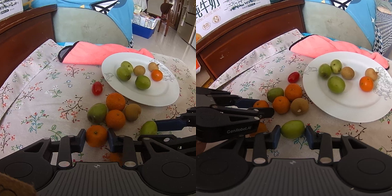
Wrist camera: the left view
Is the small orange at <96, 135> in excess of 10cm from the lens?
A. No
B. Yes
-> B.
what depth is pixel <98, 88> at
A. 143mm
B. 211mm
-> B.
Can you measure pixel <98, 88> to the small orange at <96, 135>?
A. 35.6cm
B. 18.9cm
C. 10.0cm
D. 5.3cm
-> C.
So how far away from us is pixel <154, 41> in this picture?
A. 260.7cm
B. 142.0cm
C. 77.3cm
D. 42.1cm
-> B.
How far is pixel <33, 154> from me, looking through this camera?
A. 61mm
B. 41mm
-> A.
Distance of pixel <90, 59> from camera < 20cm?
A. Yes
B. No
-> B.
